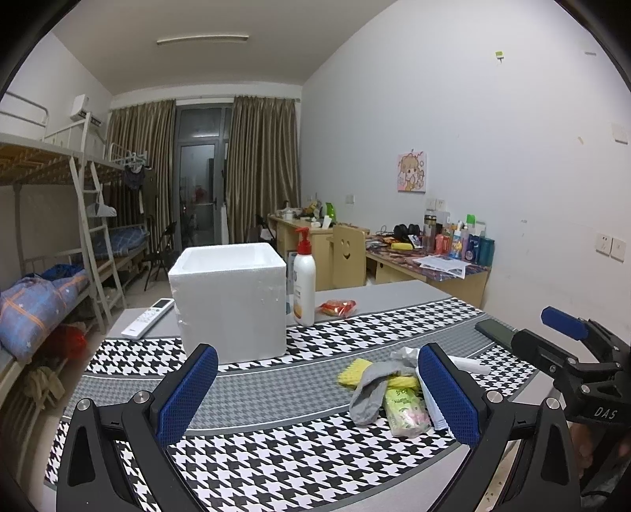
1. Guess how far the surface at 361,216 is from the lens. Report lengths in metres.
2.31 metres
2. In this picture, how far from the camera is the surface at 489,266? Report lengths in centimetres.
109 centimetres
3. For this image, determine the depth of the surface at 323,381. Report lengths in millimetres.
343 millimetres
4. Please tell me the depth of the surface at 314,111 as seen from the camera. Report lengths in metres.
3.03 metres
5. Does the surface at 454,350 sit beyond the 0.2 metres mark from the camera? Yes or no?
Yes
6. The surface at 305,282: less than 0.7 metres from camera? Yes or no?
Yes
